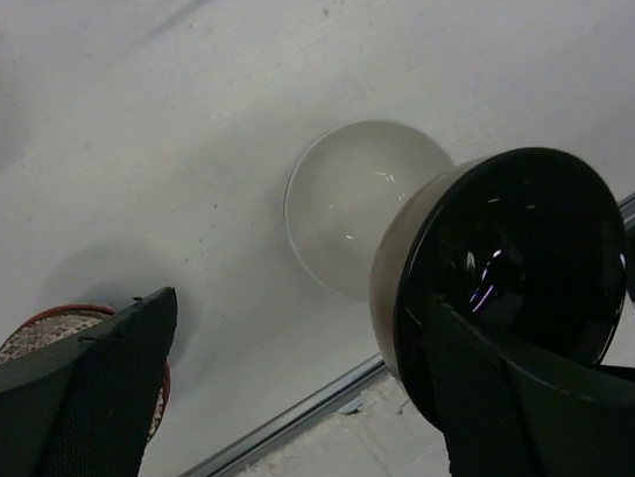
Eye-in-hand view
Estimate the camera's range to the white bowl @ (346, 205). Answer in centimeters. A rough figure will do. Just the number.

38

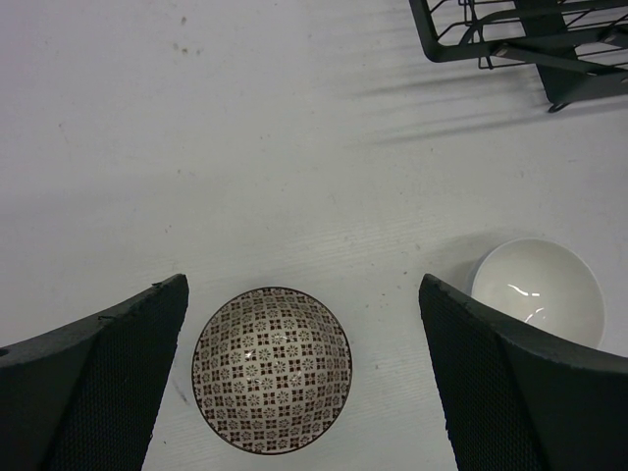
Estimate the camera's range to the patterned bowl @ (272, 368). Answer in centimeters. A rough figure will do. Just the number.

32

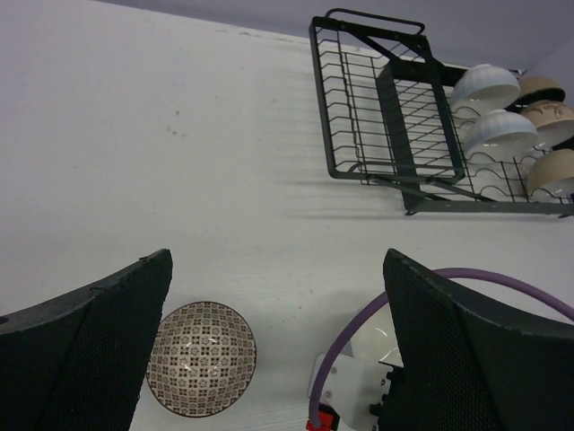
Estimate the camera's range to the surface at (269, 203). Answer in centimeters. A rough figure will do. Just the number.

54

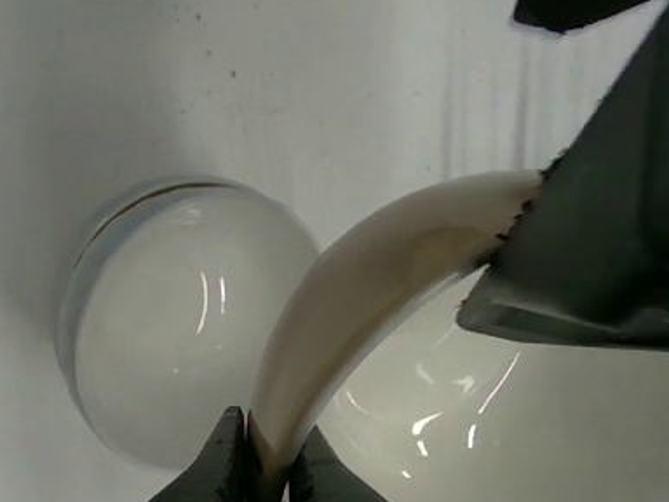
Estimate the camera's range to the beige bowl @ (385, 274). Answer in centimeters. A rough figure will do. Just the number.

11

